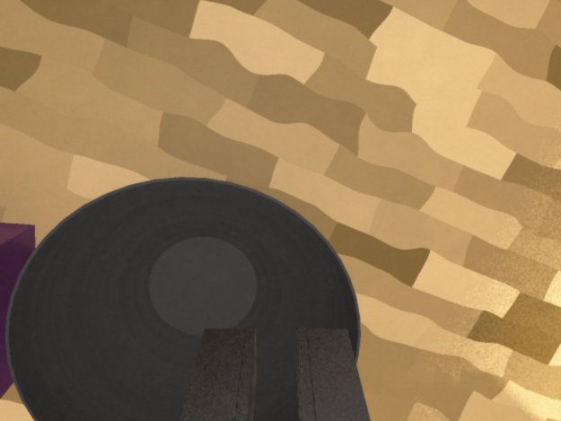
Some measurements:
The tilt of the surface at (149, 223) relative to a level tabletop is 48 degrees.
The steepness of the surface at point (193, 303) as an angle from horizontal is 0 degrees.
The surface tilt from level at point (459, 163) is 0 degrees.
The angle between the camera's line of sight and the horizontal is 75 degrees.
